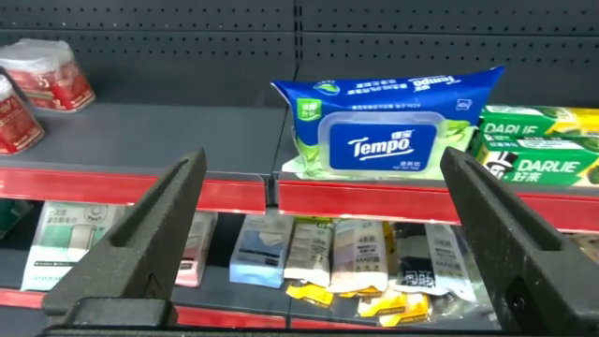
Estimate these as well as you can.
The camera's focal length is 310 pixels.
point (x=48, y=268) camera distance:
67.8 centimeters
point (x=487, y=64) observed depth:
51.1 centimeters
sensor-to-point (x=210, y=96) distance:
47.5 centimeters
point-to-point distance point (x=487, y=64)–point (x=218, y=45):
45.6 centimeters
